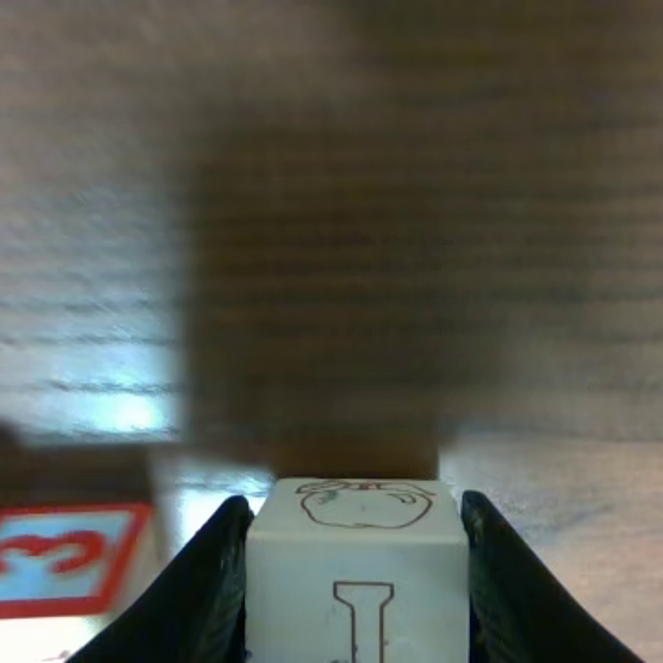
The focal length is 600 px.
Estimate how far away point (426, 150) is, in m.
0.10
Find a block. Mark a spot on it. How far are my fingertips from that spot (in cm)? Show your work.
Where the fingertips would meet: pixel (344, 548), depth ≈ 9.5 cm
Block: pixel (358, 599), depth ≈ 7.9 cm
Forward = object depth - fingertip depth = 7.9 - 9.5 = -1.6 cm
Right of the fingertips ≈ 0.2 cm
Down from the fingertips ≈ 0.1 cm
Distance = sqrt(forward^2 + right^2 + down^2) = sqrt((-1.6)^2 + 0.2^2 + 0.1^2) = 1.6 cm
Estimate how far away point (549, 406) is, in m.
0.11
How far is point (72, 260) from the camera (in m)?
0.10
